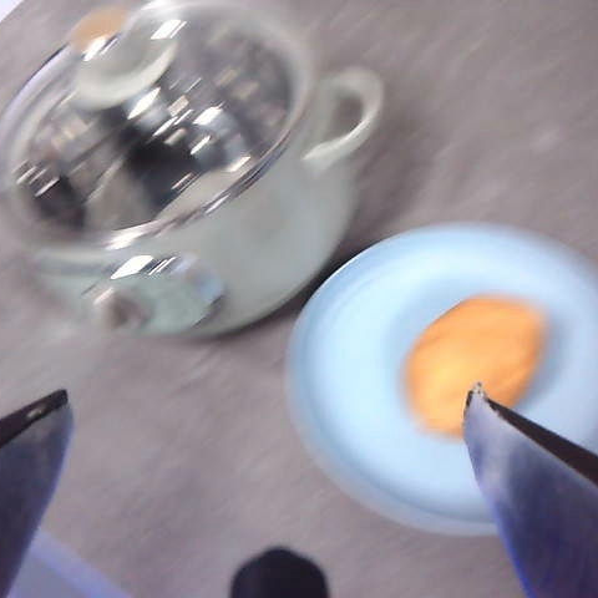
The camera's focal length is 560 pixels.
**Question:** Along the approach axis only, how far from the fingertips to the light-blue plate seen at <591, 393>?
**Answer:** I'd say 16.9 centimeters.

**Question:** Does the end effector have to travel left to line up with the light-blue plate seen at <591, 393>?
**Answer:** No

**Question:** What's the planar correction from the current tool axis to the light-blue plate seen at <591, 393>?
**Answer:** Go 18.6 centimeters right and 9.8 centimeters down.

